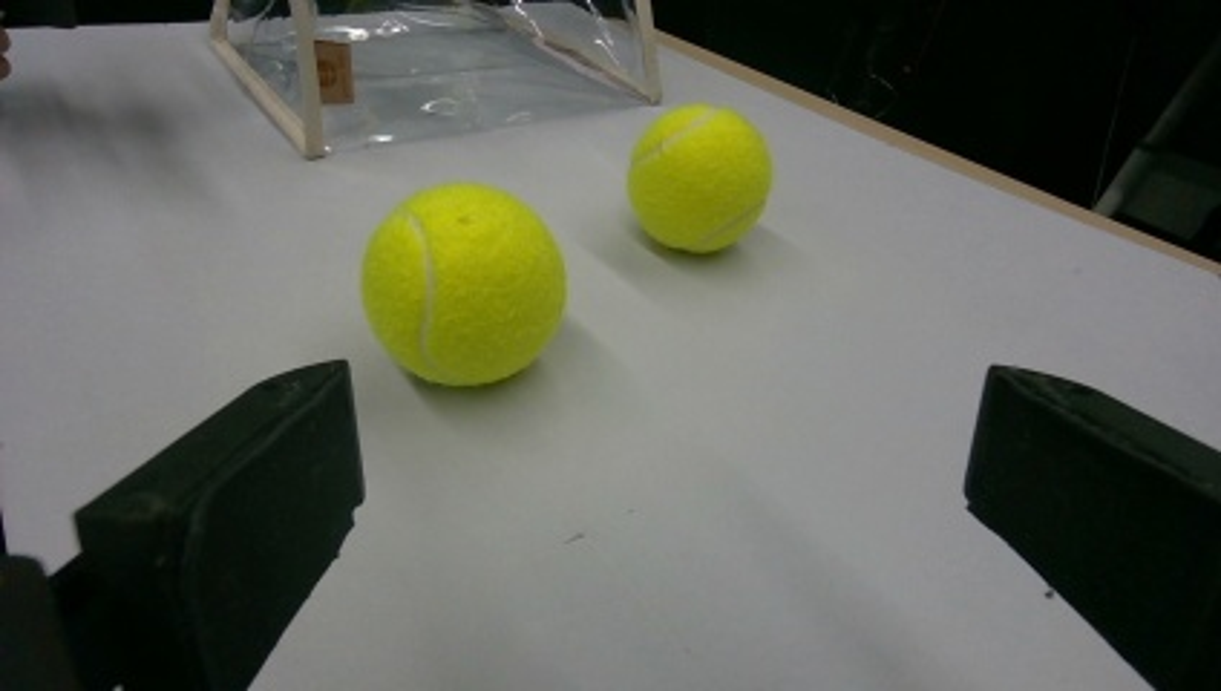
- How wide should I open the fingers to get around the tennis ball near (465, 283)?
[A] 17.3 centimeters
[B] 6.1 centimeters
[C] 3.6 centimeters
[D] 10.3 centimeters
- [B] 6.1 centimeters
- What's the distance from my viewpoint to the tennis ball near (465, 283)?
[A] 11.4 centimeters
[B] 17.8 centimeters
[C] 43.8 centimeters
[D] 27.9 centimeters
- [B] 17.8 centimeters
